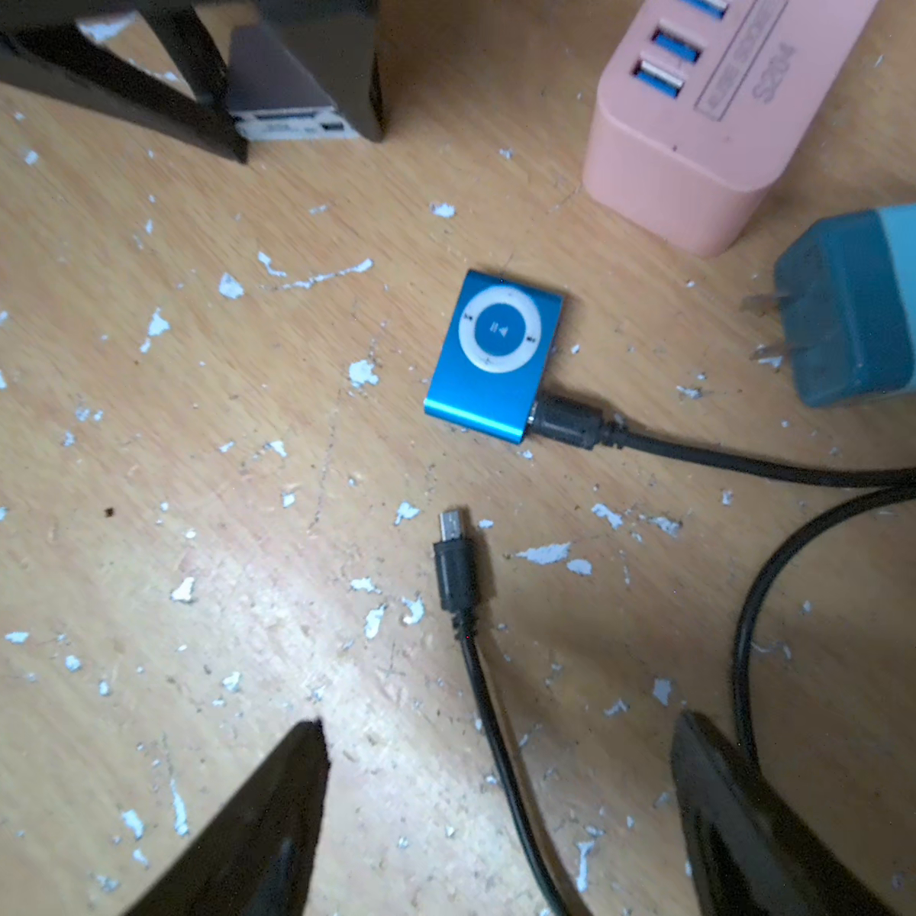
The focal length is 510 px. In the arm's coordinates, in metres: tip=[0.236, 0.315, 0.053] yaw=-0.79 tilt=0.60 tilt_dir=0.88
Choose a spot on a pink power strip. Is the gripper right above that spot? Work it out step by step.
Pink power strip: at (718, 78)
Spot straight below the gripper: (500, 675)
Offset right in the picture ≈ 0.054 m
Offset up in the picture ≈ 0.137 m
Picture right, in the arm's axes = (cos(yaw), sin(yaw)) = (cos(-0.79), sin(-0.79)) = (0.704, -0.710)
Picture up, in the arm's axes = (-sin(yaw), cos(yaw)) = (0.710, 0.704)
Move = offset right × picture right + offset up × picture up = 0.054 × (0.704, -0.710) + 0.137 × (0.710, 0.704) = (0.135, 0.058) m
New position = tip + move = (0.236, 0.315) + (0.135, 0.058) = (0.371, 0.373) m
Length of the move = √(0.135² + 0.058²) = 0.147 m
Lined up (within 0.02 m)? 0.147 ≥ 0.02, so no
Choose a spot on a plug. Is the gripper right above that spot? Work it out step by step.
Plug: at (907, 297)
Spot straight below the gripper: (500, 675)
Offset right in the picture ≈ 0.094 m
Offset up in the picture ≈ 0.087 m
Picture right, in the arm's axes = (cos(yaw), sin(yaw)) = (cos(-0.79), sin(-0.79)) = (0.704, -0.710)
Picture up, in the arm's axes = (-sin(yaw), cos(yaw)) = (0.710, 0.704)
Move = offset right × picture right + offset up × picture up = 0.094 × (0.704, -0.710) + 0.087 × (0.710, 0.704) = (0.128, -0.005) m
New position = tip + move = (0.236, 0.315) + (0.128, -0.005) = (0.364, 0.310) m
Length of the move = √(0.128² + (-0.005)²) = 0.128 m
Lined up (within 0.02 m)? 0.128 ≥ 0.02, so no
